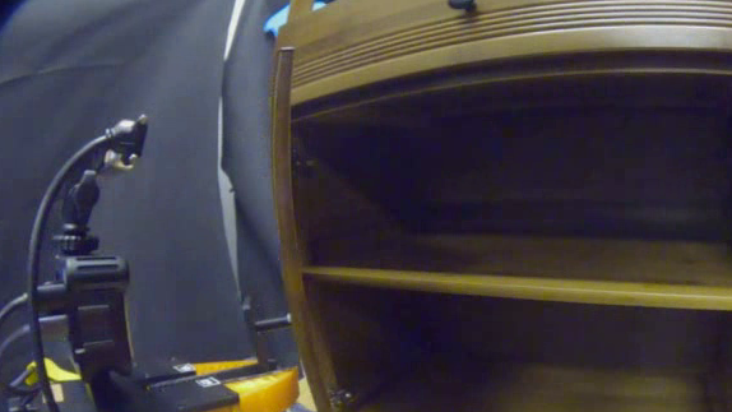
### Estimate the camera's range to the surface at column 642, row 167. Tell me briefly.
17.8 inches, roughly.

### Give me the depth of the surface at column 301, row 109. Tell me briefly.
It's about 18.2 inches away.

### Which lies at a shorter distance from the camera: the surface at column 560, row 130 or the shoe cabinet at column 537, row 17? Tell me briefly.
Should be the shoe cabinet at column 537, row 17.

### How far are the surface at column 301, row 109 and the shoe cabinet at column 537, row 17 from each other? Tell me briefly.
approx 10.8 inches

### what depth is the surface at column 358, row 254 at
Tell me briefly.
Looks like 21.3 inches.

